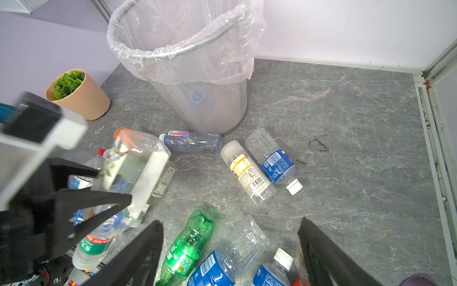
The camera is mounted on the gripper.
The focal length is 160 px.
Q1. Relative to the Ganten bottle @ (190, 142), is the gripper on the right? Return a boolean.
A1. True

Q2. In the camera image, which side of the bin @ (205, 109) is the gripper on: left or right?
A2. Right

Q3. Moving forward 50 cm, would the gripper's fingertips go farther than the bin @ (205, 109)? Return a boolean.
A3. True

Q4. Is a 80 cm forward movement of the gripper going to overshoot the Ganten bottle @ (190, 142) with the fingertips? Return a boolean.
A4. True

